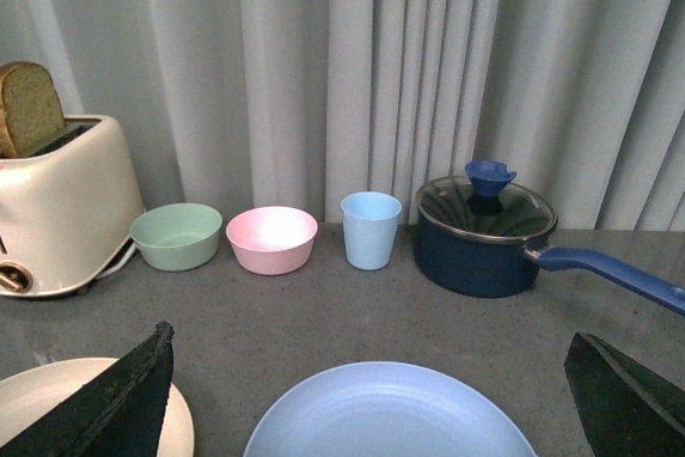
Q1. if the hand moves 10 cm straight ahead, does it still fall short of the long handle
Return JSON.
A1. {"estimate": true}

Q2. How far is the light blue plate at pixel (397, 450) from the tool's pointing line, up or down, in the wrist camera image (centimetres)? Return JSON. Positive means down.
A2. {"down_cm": 26.9}

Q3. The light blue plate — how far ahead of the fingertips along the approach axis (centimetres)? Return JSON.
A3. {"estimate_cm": 17.0}

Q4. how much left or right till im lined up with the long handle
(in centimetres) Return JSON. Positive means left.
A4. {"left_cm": -27.1}

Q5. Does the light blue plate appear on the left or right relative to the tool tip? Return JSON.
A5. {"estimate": "right"}

